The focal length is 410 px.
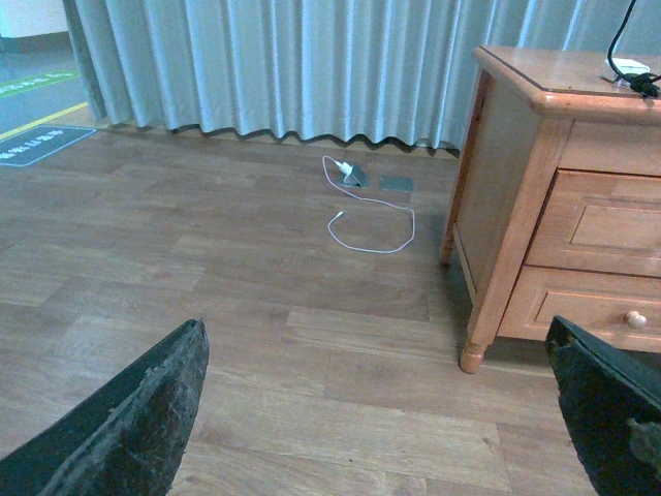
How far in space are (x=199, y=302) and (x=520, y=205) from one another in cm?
68.5

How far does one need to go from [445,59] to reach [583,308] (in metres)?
1.250

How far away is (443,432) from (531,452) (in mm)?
137

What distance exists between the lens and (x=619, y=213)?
0.548 metres

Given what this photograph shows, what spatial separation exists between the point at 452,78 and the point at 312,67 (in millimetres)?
557

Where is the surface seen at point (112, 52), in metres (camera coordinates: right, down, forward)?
(-0.901, -0.832, 1.682)

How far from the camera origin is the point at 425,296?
969mm

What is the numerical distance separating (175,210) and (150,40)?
2.702ft

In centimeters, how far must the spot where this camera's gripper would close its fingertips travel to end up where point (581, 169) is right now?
53.9

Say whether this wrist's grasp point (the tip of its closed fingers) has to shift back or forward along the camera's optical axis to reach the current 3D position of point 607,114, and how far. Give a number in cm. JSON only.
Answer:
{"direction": "forward", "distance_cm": 36.7}

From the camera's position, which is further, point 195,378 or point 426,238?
point 426,238

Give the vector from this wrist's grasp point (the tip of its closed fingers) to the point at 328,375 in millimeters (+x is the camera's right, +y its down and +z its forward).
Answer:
(-12, 204, 662)

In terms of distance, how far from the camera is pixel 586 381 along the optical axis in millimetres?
83

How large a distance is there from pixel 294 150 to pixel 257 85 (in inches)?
12.16

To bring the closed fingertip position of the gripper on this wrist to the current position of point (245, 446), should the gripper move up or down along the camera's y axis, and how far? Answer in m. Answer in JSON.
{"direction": "down", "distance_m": 0.279}

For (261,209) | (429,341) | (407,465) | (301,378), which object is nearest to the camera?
(407,465)

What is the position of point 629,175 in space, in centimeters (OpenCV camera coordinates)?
(38.2, -10.1, 52.1)

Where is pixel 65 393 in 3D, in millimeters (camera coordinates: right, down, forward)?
(-462, 243, 712)

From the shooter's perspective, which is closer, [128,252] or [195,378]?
[195,378]

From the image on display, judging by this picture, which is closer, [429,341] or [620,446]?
[620,446]

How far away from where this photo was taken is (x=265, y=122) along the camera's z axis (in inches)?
70.53

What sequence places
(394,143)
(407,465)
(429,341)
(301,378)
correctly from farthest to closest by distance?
(394,143) > (429,341) > (301,378) > (407,465)

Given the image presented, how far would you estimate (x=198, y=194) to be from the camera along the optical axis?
1.351m

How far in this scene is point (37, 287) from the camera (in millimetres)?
943

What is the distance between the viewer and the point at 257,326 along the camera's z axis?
0.869 metres

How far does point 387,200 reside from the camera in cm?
137.3

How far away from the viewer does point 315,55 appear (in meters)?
1.614
